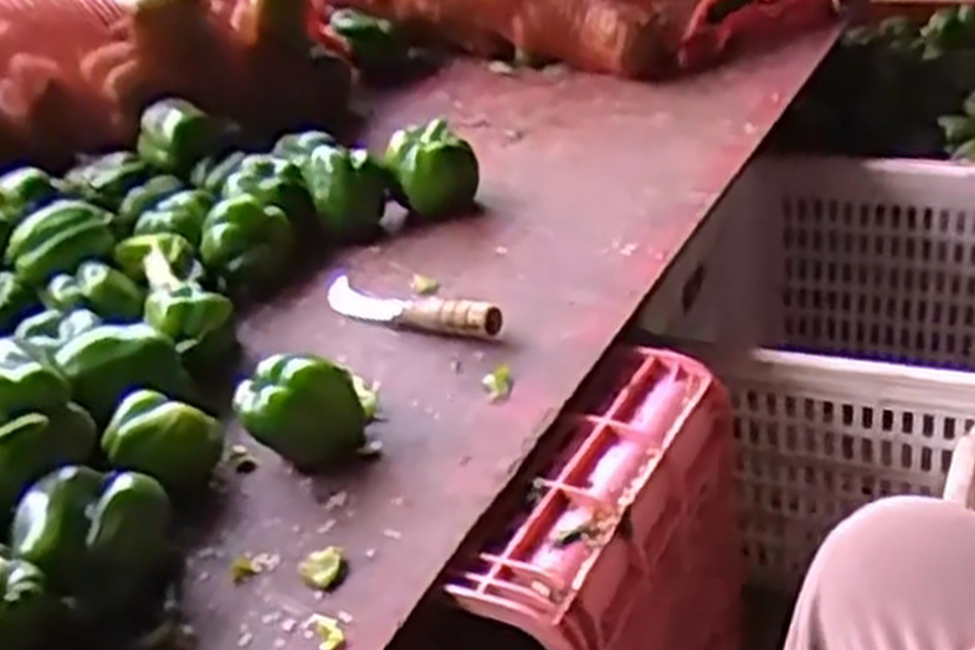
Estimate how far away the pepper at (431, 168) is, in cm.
105.5
